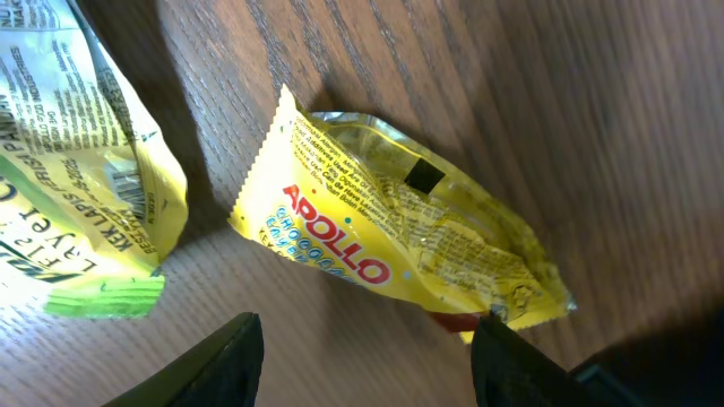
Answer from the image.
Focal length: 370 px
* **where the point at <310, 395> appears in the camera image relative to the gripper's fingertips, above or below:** below
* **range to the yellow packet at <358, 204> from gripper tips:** 0.034 meters
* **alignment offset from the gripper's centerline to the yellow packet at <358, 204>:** left 0.001 meters / up 0.030 meters
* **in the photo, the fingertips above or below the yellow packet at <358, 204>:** below
